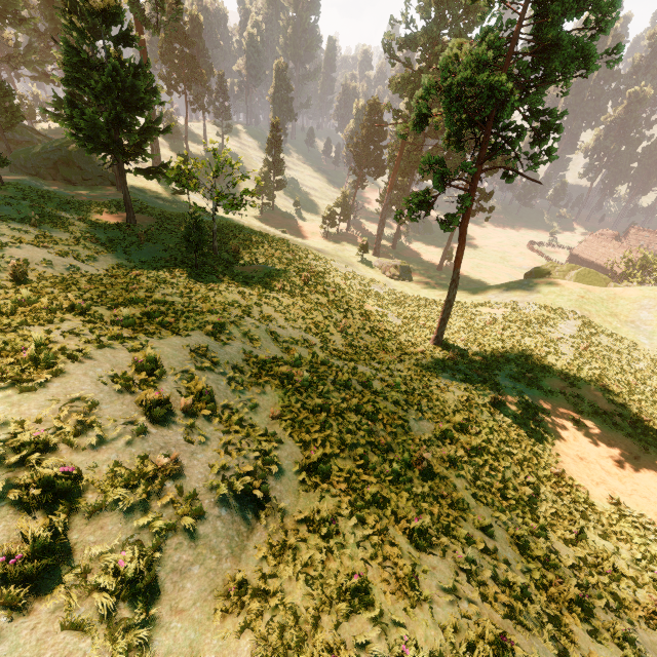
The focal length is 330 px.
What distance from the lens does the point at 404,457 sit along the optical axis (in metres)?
9.55

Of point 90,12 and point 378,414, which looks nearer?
point 378,414

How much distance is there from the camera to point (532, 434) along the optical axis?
14477mm

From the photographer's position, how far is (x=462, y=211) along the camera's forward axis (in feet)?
57.8

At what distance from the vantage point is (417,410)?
509 inches

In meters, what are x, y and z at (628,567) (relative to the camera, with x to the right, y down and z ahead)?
(8.74, 6.95, 9.56)

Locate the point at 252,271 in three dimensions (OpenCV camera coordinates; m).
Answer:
(-5.42, -4.04, 23.27)

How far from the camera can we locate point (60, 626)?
3785mm

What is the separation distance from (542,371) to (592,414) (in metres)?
3.93

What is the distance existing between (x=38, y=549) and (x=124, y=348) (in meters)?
5.34

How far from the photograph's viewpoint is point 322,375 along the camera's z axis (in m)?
12.3

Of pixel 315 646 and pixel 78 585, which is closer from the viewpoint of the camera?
pixel 78 585

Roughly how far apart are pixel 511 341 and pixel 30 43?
259 feet

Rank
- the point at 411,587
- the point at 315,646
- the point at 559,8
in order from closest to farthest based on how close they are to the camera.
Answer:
the point at 315,646
the point at 411,587
the point at 559,8

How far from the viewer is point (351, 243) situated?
208 feet

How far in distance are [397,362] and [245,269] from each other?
12.5m

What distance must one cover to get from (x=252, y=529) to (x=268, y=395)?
435 cm

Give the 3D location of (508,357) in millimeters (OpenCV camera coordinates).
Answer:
(12040, 1955, 21953)

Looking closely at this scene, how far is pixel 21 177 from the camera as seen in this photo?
34.4 metres

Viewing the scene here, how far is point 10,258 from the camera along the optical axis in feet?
43.7

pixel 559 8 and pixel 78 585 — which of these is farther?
pixel 559 8

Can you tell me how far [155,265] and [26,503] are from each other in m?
18.0

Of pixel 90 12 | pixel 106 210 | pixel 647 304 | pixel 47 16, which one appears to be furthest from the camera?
pixel 47 16
